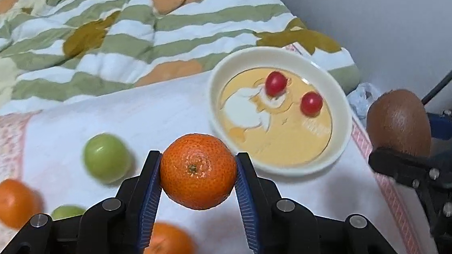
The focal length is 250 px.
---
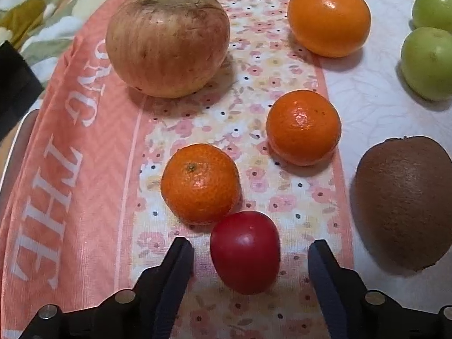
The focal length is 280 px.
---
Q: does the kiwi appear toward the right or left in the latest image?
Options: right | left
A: right
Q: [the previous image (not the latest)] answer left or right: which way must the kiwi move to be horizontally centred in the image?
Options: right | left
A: left
